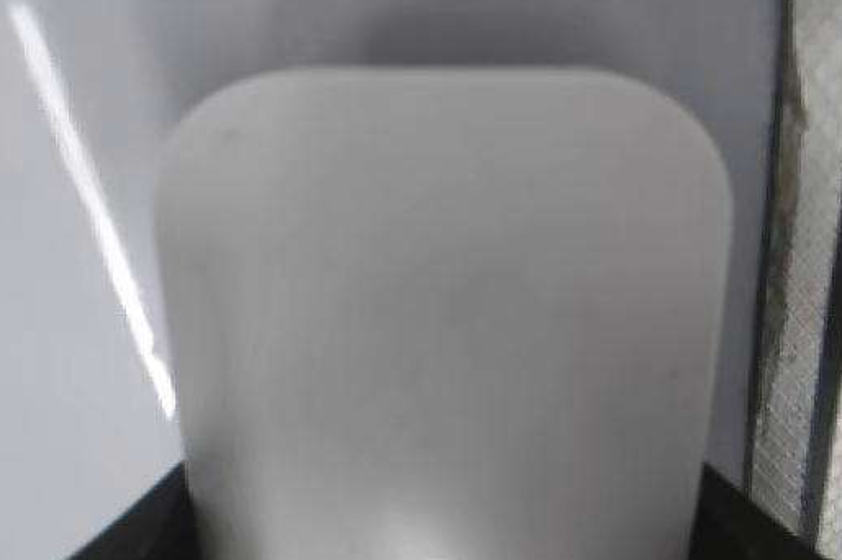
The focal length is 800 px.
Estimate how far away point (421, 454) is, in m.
0.092
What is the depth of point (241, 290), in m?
0.085
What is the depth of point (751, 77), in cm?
11.1
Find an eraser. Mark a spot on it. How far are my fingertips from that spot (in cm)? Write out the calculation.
Where the fingertips would meet: pixel (438, 495), depth ≈ 12.1 cm
Eraser: pixel (443, 406), depth ≈ 8.9 cm
Forward = object depth − fingertip depth = 8.9 − 12.1 = -3.2 cm
Right of the fingertips ≈ 0.1 cm
Down from the fingertips ≈ -1.7 cm
Distance = √(forward² + right² + down²) = √((-3.2)² + 0.1² + (-1.7)²) = 3.6 cm
